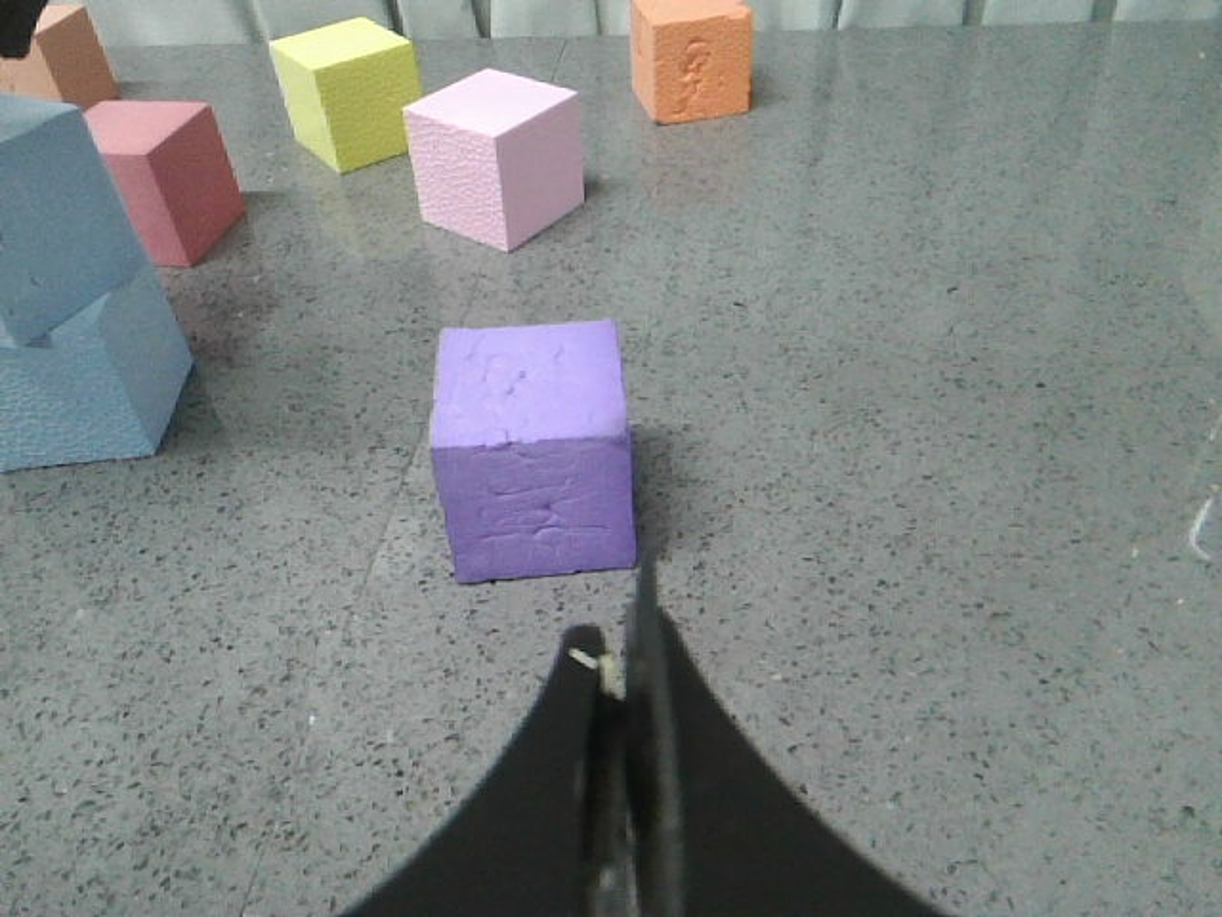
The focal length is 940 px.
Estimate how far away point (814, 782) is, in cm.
24.8
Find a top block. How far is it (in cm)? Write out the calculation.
Location: (690, 42)
Edge pixels: (632, 62), (751, 62)
Size in the image = 751 - 632 = 119 px
Physical size ≈ 7.2 cm
Distance = focal length · physical size / size in the image = 940 · 7.2 / 119 = 56.9 cm
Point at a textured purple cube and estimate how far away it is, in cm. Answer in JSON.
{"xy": [527, 438], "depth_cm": 26.9}
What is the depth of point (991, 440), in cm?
34.3
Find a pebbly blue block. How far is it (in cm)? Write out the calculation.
Location: (69, 247)
Edge pixels: (73, 106), (73, 314)
Size in the image = 314 - 106 = 208 px
Physical size ≈ 7.0 cm
Distance = focal length · physical size / size in the image = 940 · 7.0 / 208 = 31.6 cm
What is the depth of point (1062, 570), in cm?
29.7
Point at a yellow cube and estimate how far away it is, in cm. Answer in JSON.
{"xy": [350, 75], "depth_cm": 51.5}
